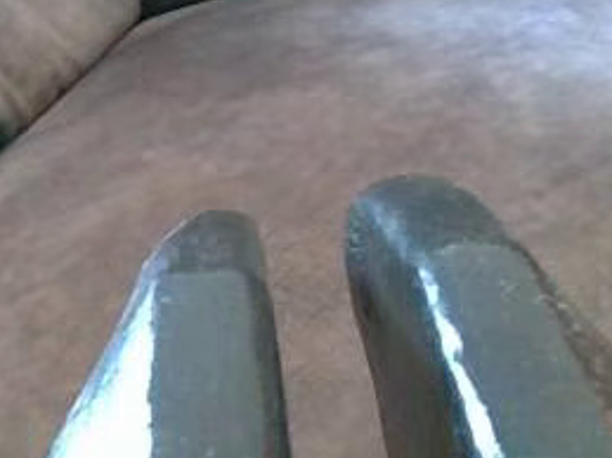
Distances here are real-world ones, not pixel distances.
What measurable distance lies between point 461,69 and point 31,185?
0.600 feet

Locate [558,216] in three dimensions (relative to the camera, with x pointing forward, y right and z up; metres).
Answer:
(0.312, 0.080, 0.004)

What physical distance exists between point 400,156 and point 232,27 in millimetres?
214

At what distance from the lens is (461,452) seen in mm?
62

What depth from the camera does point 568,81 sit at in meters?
0.385

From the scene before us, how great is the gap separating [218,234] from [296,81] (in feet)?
1.109

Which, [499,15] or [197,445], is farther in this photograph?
[499,15]

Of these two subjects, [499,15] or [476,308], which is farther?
[499,15]

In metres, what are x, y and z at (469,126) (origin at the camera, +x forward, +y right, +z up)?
(0.358, 0.059, 0.038)

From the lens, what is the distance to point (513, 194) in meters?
0.321

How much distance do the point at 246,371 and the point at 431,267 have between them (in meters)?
0.018

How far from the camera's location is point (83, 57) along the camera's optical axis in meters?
0.536

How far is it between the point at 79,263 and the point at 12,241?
0.032m

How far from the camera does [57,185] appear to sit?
359 millimetres

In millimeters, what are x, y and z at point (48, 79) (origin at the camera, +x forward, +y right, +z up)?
(480, -133, 78)

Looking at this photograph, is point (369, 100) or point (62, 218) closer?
point (62, 218)

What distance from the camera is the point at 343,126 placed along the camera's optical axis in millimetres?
368

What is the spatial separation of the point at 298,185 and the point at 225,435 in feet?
0.912

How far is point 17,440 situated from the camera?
271 millimetres

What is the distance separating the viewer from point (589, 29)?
17.33 inches

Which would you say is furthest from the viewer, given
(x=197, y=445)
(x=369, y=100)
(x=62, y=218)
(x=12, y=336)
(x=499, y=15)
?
(x=499, y=15)

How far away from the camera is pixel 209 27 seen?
54.3cm

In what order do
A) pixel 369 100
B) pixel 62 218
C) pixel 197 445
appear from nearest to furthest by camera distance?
1. pixel 197 445
2. pixel 62 218
3. pixel 369 100
